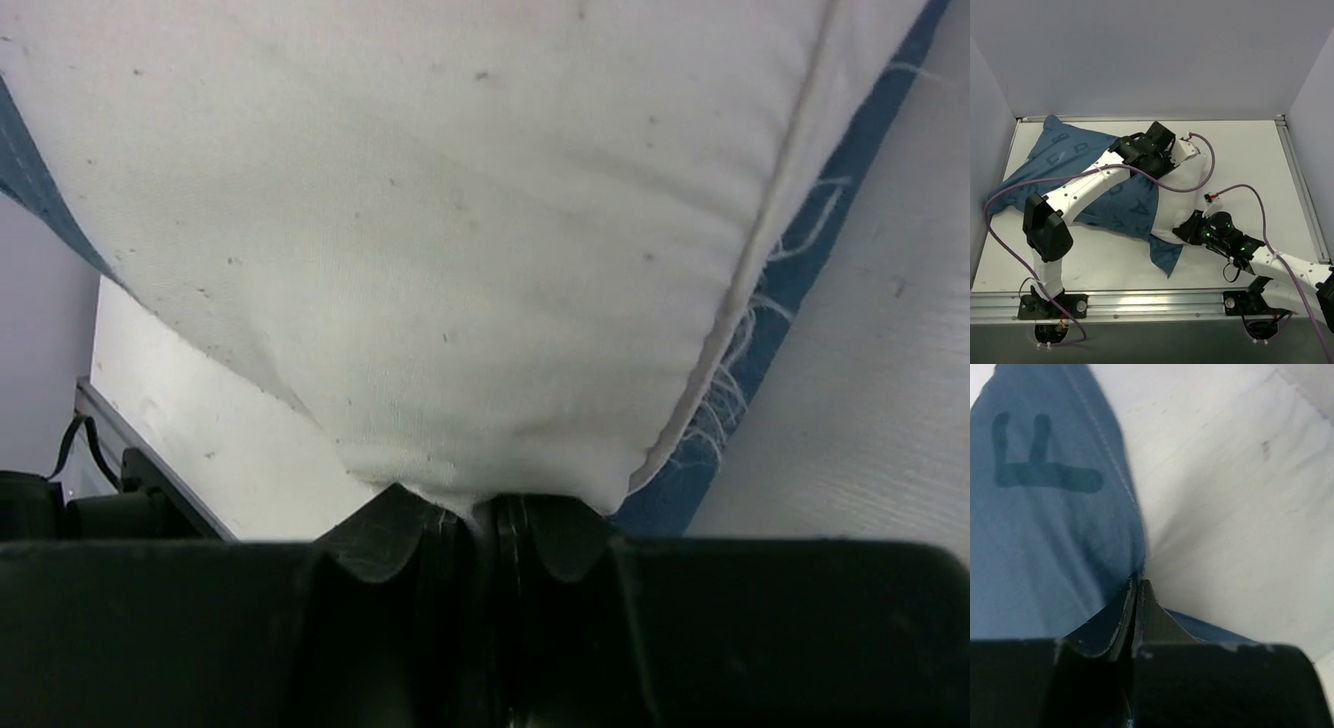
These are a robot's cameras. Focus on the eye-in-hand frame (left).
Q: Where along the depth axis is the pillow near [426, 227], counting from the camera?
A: Approx. 10.2 centimeters
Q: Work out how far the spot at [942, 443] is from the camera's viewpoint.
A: Approx. 13.5 centimeters
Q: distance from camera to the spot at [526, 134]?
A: Approx. 9.9 centimeters
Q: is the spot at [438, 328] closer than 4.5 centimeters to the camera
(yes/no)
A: No
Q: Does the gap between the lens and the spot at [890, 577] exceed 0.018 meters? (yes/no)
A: Yes
